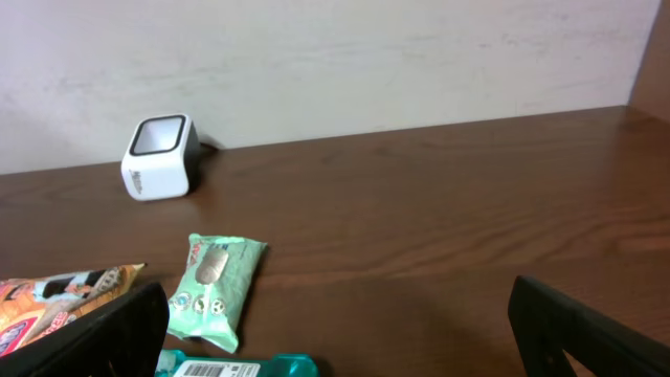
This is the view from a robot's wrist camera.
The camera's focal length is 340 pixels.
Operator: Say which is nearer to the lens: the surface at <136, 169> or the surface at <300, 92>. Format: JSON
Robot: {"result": "surface at <136, 169>"}
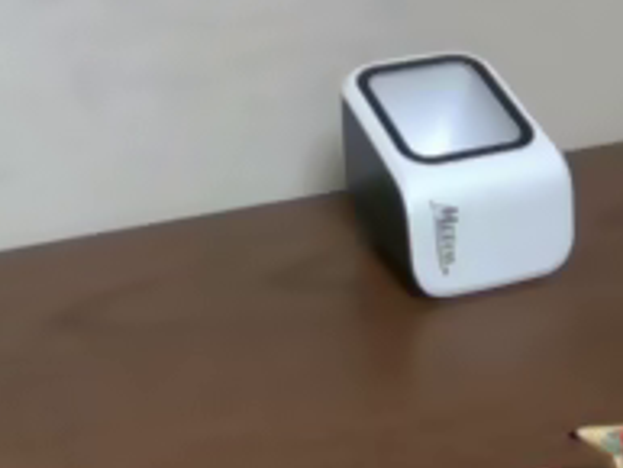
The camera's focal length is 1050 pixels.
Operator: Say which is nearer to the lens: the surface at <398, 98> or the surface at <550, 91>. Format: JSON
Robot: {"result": "surface at <398, 98>"}
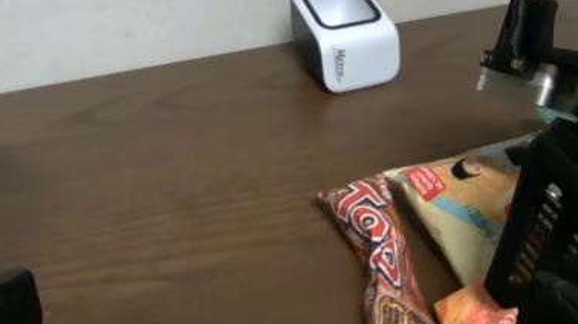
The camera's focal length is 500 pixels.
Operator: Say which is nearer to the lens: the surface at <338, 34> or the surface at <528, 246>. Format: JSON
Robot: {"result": "surface at <528, 246>"}
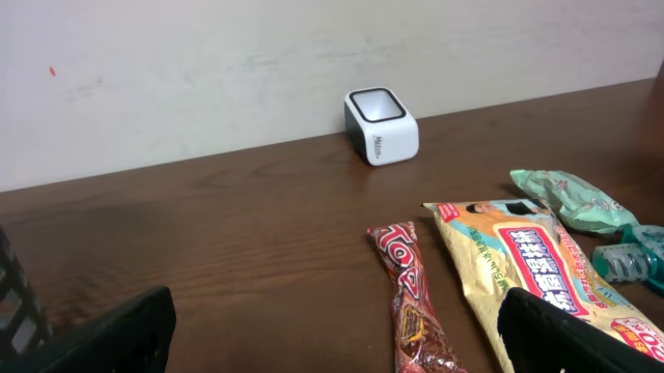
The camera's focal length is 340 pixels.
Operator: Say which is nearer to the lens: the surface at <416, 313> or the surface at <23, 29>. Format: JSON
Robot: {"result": "surface at <416, 313>"}
